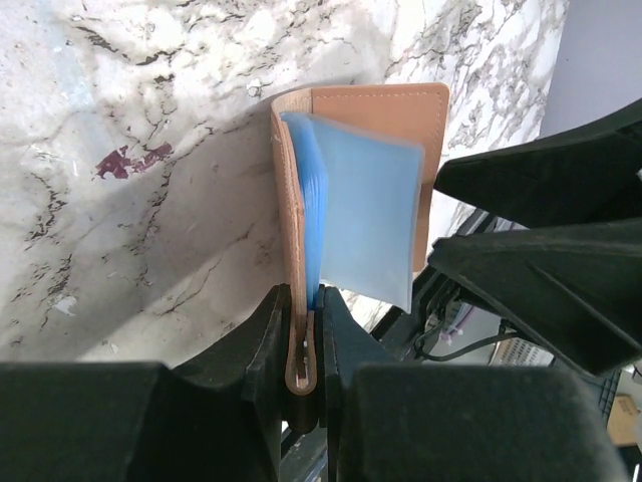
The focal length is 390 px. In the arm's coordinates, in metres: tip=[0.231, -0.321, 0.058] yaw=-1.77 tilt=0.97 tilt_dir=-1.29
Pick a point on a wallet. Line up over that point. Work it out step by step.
Wallet: at (408, 112)
Where the gripper would land: (229, 260)
Gap right in the picture ≈ 0.072 m
Gap up in the picture ≈ 0.057 m
Picture right, in the arm's axes = (cos(yaw), sin(yaw)) = (cos(-1.77), sin(-1.77)) = (-0.198, -0.980)
Picture up, in the arm's axes = (-sin(yaw), cos(yaw)) = (0.980, -0.198)
Move = gap right × picture right + gap up × picture up = 0.072 × (-0.198, -0.980) + 0.057 × (0.980, -0.198) = (0.042, -0.082) m
New position = tip + move = (0.231, -0.321) + (0.042, -0.082) = (0.273, -0.403) m
Distance to move = √(0.042² + (-0.082)²) = 0.092 m
Already lined up (within 0.02 m)? 0.092 ≥ 0.02, so no
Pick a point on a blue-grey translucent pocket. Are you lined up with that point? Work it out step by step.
Blue-grey translucent pocket: at (359, 176)
Where the gripper would land: (229, 260)
Gap right in the picture ≈ 0.033 m
Gap up in the picture ≈ 0.038 m
Picture right, in the arm's axes = (cos(yaw), sin(yaw)) = (cos(-1.77), sin(-1.77)) = (-0.198, -0.980)
Picture up, in the arm's axes = (-sin(yaw), cos(yaw)) = (0.980, -0.198)
Move = gap right × picture right + gap up × picture up = 0.033 × (-0.198, -0.980) + 0.038 × (0.980, -0.198) = (0.031, -0.040) m
New position = tip + move = (0.231, -0.321) + (0.031, -0.040) = (0.262, -0.361) m
Distance to move = √(0.031² + (-0.040)²) = 0.051 m
Lined up (within 0.02 m)? 0.051 ≥ 0.02, so no
